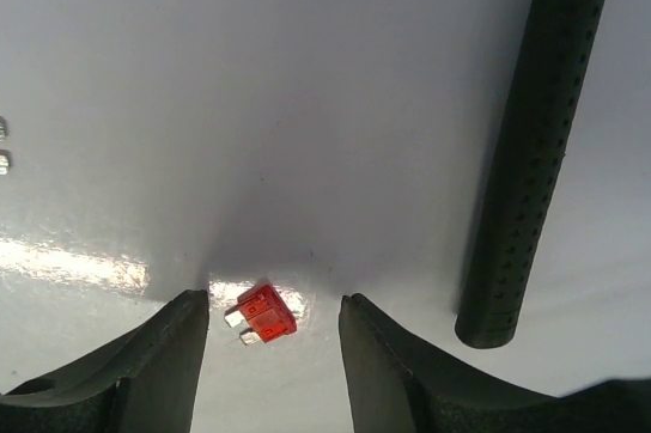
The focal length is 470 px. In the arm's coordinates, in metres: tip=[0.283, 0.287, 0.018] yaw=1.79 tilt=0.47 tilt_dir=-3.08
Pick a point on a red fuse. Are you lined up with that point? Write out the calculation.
Red fuse: pixel (260, 312)
Spot straight below the gripper: (263, 298)
Error right in the picture ~ -0.001 m
Error up in the picture ~ -0.005 m
Picture right, in the arm's axes = (cos(yaw), sin(yaw)) = (cos(1.79), sin(1.79)) = (-0.217, 0.976)
Picture up, in the arm's axes = (-sin(yaw), cos(yaw)) = (-0.976, -0.217)
Move = error right * picture right + error up * picture up = -0.001 * (-0.217, 0.976) + (-0.005) * (-0.976, -0.217) = (0.005, 0.000) m
Target = tip + move = (0.283, 0.287) + (0.005, 0.000) = (0.288, 0.287) m
Distance to move = sqrt(0.005**2 + 0.000**2) = 0.005 m
Lined up (within 0.02 m)? 0.005 < 0.02, so yes
